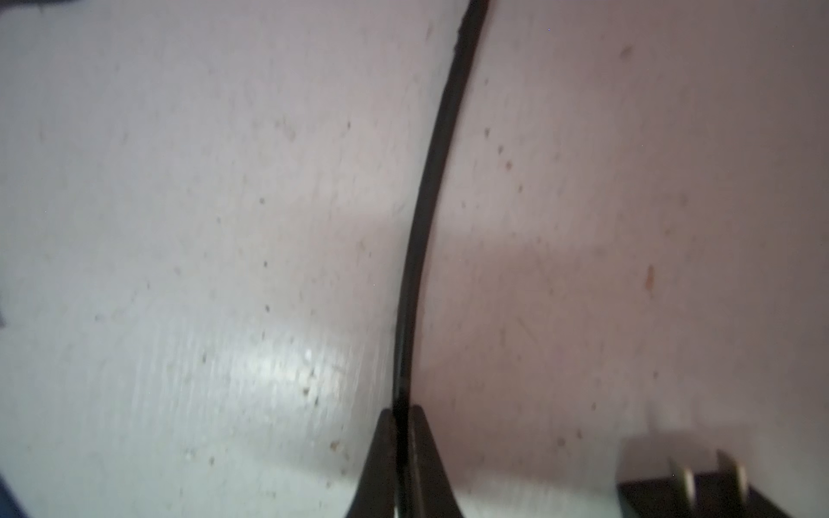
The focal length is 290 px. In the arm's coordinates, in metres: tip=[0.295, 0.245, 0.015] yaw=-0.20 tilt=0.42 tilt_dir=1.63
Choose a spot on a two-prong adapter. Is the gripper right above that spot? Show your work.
Two-prong adapter: pixel (704, 484)
Where the gripper would land: (396, 416)
Offset right in the image ≈ 0.093 m
Offset up in the image ≈ -0.012 m
Image right, in the arm's axes = (cos(yaw), sin(yaw)) = (cos(-0.20), sin(-0.20)) = (0.980, -0.199)
Image up, in the arm's axes = (-sin(yaw), cos(yaw)) = (0.199, 0.980)
Move = offset right × image right + offset up × image up = 0.093 × (0.980, -0.199) + (-0.012) × (0.199, 0.980) = (0.089, -0.030) m
Target = tip + move = (0.295, 0.245) + (0.089, -0.030) = (0.384, 0.215) m
Length of the move = √(0.089² + (-0.030)²) = 0.094 m
Lined up (within 0.02 m)? 0.094 ≥ 0.02, so no
